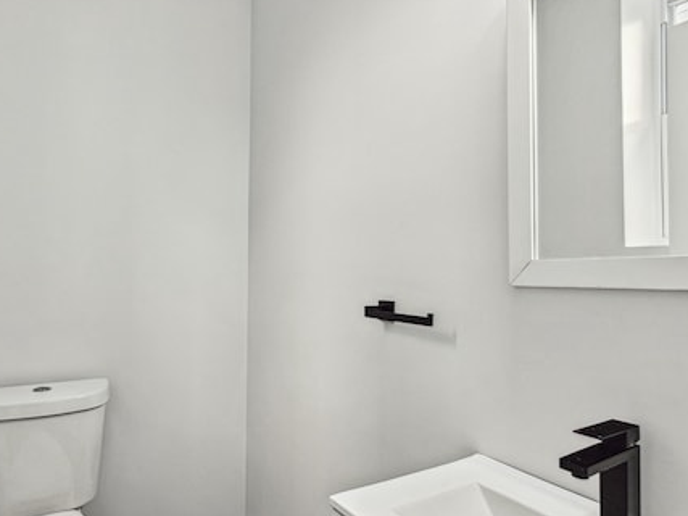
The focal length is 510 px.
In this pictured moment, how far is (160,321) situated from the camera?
1.96m

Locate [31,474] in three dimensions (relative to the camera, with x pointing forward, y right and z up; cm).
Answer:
(150, -98, -68)

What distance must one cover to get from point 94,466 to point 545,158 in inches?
63.8

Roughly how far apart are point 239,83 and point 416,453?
5.36ft

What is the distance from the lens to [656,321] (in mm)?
888

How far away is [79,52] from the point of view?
180 centimetres

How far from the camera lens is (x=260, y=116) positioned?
2.12 metres

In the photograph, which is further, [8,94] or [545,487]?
[8,94]

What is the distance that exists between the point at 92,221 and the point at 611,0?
166 centimetres

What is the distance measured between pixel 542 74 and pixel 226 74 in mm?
1452

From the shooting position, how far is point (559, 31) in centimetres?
105

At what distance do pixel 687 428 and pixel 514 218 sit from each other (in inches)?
17.8

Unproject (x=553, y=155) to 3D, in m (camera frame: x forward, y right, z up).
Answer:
(1.05, 0.40, 0.20)

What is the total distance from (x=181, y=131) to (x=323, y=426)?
4.12 ft

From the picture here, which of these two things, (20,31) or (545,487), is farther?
(20,31)

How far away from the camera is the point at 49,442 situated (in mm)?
1537

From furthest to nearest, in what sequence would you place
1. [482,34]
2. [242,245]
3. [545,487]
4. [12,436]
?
[242,245] > [12,436] > [482,34] > [545,487]

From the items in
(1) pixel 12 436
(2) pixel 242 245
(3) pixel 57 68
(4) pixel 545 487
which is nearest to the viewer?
(4) pixel 545 487

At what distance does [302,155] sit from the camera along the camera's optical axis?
1.83 metres

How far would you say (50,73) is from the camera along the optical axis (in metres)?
1.74

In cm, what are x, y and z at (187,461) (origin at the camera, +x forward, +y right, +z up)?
(201, -64, -83)

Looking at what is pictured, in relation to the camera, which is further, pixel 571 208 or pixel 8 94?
pixel 8 94

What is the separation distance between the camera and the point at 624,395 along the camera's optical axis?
3.03ft
